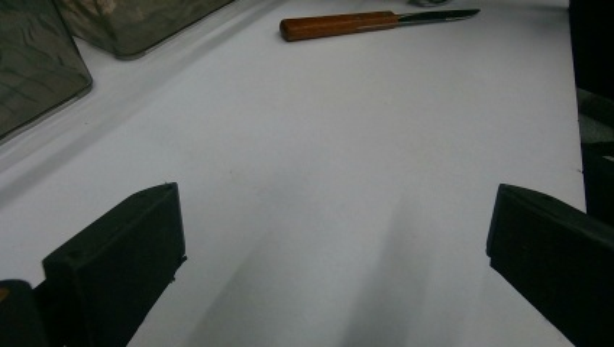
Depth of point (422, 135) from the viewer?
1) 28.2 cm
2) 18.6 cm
2)
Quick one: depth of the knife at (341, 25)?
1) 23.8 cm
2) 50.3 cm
1)
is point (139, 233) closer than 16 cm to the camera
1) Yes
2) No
1)
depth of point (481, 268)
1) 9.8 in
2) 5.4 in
2)
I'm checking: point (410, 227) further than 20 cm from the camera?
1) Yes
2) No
2)
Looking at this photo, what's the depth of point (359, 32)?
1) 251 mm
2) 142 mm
1)
